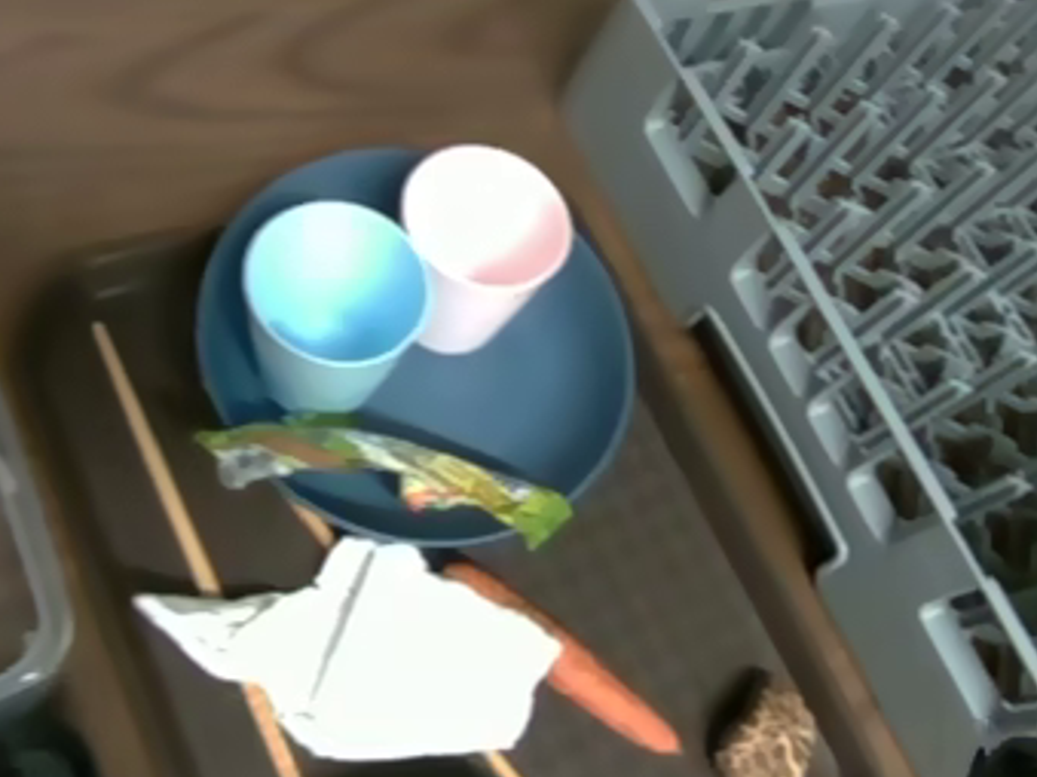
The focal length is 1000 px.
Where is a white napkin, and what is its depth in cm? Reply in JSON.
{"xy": [399, 668], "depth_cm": 42.5}
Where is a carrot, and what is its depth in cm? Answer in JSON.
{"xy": [582, 680], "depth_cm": 44.5}
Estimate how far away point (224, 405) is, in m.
0.430
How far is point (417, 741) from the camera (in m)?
0.420
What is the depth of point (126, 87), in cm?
52.3
